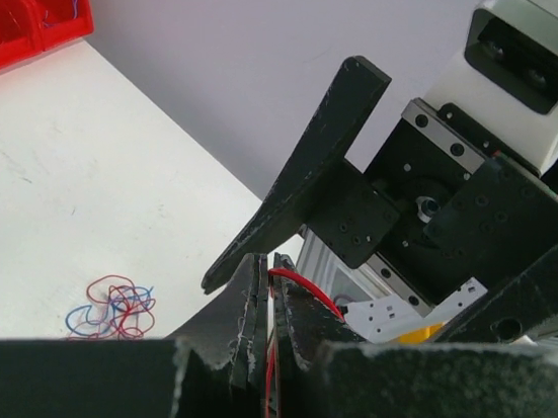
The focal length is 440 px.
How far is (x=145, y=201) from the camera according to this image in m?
0.665

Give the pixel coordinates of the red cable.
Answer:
(310, 287)

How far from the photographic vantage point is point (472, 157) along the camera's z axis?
0.189 metres

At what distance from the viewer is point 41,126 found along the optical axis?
1.992 ft

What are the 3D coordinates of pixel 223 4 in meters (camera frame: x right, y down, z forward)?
(-0.090, -0.328, 0.700)

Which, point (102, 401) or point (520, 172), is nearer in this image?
point (102, 401)

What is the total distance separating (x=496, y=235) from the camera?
18.7cm

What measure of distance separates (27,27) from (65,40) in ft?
0.244

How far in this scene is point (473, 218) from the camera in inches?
7.50

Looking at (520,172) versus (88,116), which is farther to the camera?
(88,116)

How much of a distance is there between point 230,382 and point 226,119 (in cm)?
81.7

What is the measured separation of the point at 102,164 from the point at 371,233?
0.525 meters

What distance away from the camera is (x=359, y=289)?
3.032ft

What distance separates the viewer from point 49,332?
19.30 inches

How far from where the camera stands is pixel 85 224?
0.583m

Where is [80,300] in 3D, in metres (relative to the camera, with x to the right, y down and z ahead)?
(-0.241, 0.111, 0.530)

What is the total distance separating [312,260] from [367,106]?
69.0 centimetres

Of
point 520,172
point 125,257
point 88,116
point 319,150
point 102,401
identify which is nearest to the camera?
point 102,401
